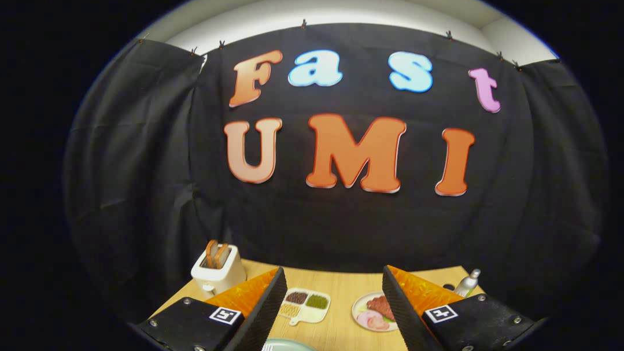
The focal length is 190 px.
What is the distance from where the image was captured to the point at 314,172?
727mm

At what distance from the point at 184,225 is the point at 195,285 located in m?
0.402

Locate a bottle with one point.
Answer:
(468,282)

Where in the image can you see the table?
(342, 346)

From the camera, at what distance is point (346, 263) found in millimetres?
770

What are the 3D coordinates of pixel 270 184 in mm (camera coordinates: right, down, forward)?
(-175, 40, 793)

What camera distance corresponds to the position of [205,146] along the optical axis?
84.2 centimetres

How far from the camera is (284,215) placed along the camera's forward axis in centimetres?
80.2

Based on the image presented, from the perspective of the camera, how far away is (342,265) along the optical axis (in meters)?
0.777

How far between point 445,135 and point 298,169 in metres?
0.589

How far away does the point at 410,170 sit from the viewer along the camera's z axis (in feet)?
2.066

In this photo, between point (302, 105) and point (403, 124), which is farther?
point (302, 105)

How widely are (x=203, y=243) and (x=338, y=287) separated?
77.0 cm

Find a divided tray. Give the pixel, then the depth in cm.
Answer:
(306,305), 44.9 cm

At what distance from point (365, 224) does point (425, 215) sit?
9.95 inches

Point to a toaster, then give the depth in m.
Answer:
[218, 274], 0.400 m

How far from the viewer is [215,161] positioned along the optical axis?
870mm

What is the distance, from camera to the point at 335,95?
65.5cm

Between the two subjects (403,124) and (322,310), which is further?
(403,124)

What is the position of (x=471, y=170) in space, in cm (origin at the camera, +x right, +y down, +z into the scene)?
(62.4, -4.2, 56.0)

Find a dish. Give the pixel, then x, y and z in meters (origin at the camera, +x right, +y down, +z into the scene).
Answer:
(374, 313), at (0.166, 0.455, 0.385)

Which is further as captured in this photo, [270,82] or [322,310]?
[270,82]
